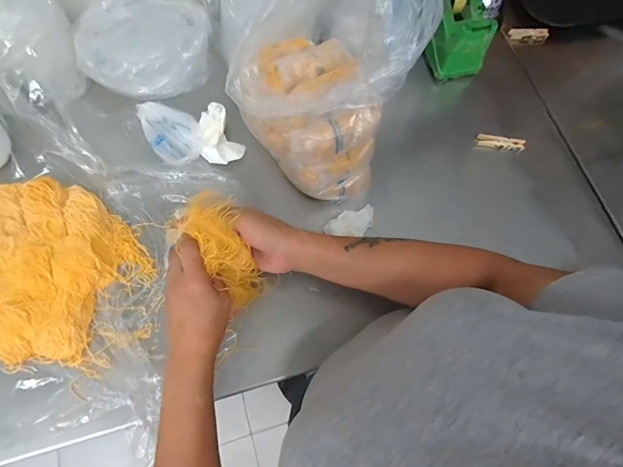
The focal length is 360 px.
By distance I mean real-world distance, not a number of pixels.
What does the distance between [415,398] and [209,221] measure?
0.269m

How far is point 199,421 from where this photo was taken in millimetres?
323

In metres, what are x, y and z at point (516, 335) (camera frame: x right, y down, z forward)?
(0.129, 0.065, 0.225)

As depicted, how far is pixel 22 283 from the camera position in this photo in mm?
444

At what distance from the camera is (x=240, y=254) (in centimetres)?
40.3

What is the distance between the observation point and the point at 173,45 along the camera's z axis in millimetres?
500

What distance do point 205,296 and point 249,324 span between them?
119 mm

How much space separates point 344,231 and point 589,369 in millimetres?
333

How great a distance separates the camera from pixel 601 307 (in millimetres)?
237

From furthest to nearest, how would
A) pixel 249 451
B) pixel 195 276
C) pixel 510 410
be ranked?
pixel 249 451 → pixel 195 276 → pixel 510 410

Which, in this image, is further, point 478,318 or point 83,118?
point 83,118

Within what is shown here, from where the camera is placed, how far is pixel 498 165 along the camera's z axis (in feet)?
1.884

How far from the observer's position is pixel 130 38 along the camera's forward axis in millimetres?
500

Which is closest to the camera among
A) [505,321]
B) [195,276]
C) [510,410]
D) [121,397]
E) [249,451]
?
[510,410]

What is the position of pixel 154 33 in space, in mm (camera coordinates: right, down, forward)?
(-220, -280, 500)

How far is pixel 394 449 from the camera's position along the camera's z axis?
209mm

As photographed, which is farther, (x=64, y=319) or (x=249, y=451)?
(x=249, y=451)

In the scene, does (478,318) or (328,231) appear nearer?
(478,318)

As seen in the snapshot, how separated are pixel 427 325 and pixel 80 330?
42.0cm

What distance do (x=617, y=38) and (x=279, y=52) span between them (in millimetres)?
676

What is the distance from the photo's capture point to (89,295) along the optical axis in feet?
1.521

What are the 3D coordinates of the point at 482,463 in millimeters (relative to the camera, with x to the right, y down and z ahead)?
(88, 119, 184)

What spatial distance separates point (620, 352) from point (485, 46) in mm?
501
